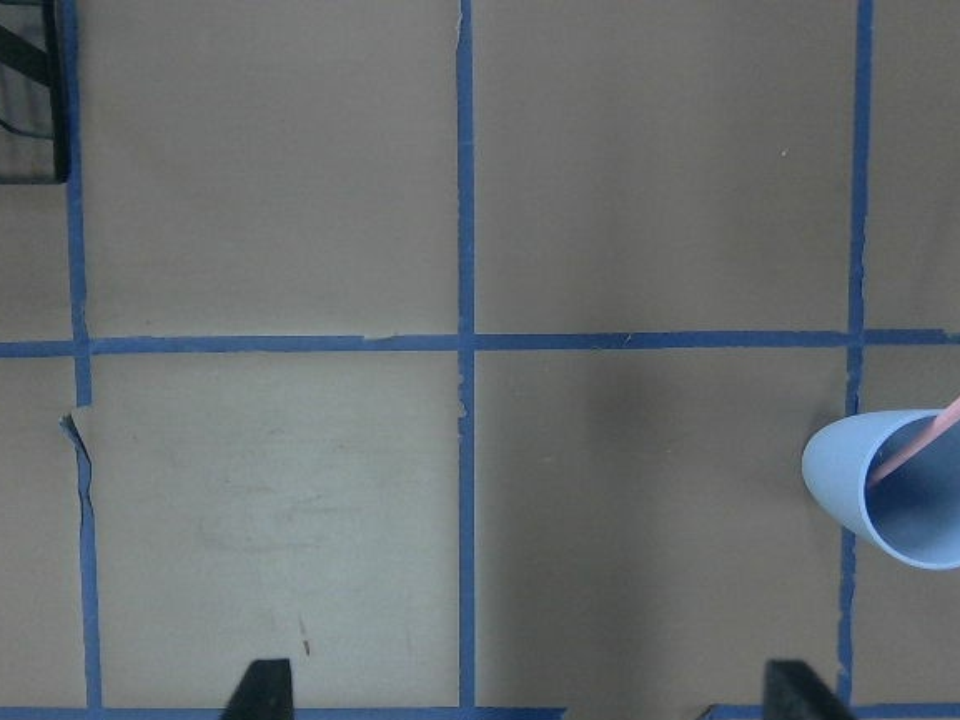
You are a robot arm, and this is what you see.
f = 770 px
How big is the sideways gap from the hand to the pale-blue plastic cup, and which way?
Right 24.6 cm.
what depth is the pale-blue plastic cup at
42.8 cm.
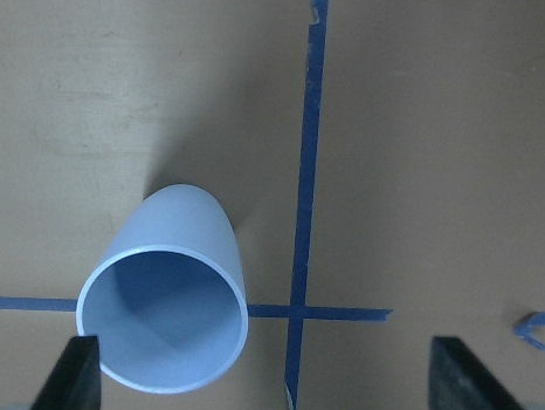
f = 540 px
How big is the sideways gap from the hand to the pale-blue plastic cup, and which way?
Left 4.4 cm.
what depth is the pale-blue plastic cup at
30.6 cm.
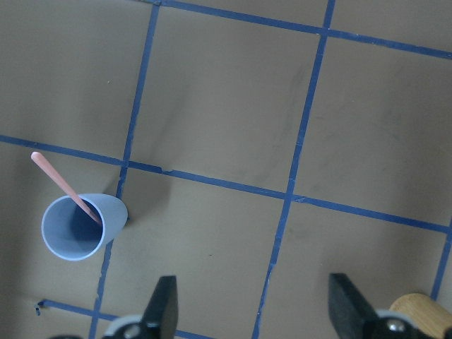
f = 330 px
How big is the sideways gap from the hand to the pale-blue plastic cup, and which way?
Left 22.1 cm.
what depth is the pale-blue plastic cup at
43.8 cm.
